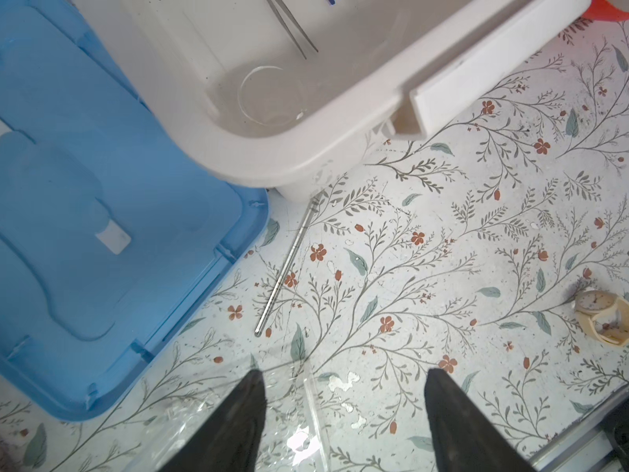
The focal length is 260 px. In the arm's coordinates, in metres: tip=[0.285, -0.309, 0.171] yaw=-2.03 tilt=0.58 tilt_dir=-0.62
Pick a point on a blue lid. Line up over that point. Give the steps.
Blue lid: pixel (120, 231)
Where the gripper would land: (328, 309)
Error right in the picture ~ -0.188 m
Error up in the picture ~ 0.070 m
Picture right, in the arm's axes = (cos(yaw), sin(yaw)) = (cos(-2.03), sin(-2.03)) = (-0.443, -0.896)
Picture up, in the arm's axes = (-sin(yaw), cos(yaw)) = (0.896, -0.443)
Move = error right * picture right + error up * picture up = -0.188 * (-0.443, -0.896) + 0.070 * (0.896, -0.443) = (0.146, 0.137) m
Target = tip + move = (0.285, -0.309) + (0.146, 0.137) = (0.431, -0.172) m
Distance to move = sqrt(0.146**2 + 0.137**2) = 0.200 m
Lined up to begin with (within 0.02 m)? 0.200 >= 0.02, so no
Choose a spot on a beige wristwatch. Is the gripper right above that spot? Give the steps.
Beige wristwatch: pixel (597, 303)
Where the gripper would land: (328, 309)
Error right in the picture ~ 0.271 m
Error up in the picture ~ 0.001 m
Picture right, in the arm's axes = (cos(yaw), sin(yaw)) = (cos(-2.03), sin(-2.03)) = (-0.443, -0.896)
Picture up, in the arm's axes = (-sin(yaw), cos(yaw)) = (0.896, -0.443)
Move = error right * picture right + error up * picture up = 0.271 * (-0.443, -0.896) + 0.001 * (0.896, -0.443) = (-0.119, -0.243) m
Target = tip + move = (0.285, -0.309) + (-0.119, -0.243) = (0.166, -0.552) m
Distance to move = sqrt((-0.119)**2 + (-0.243)**2) = 0.271 m
Lined up (within 0.02 m)? 0.271 >= 0.02, so no
